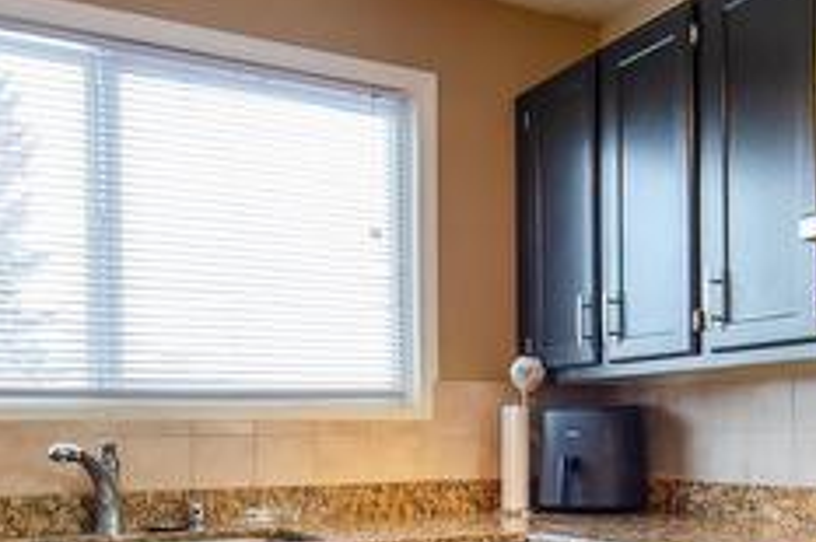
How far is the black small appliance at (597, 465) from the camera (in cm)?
285.5
